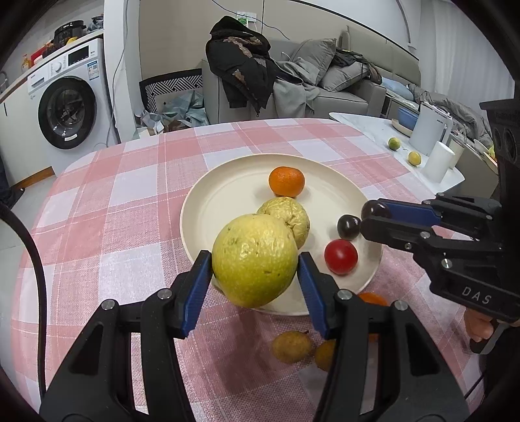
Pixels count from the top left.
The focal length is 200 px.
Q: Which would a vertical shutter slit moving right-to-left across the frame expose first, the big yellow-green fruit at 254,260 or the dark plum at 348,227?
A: the dark plum
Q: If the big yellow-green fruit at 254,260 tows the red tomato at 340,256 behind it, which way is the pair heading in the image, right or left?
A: left
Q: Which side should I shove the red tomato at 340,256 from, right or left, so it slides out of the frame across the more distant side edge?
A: right
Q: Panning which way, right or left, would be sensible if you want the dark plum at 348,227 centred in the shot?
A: right
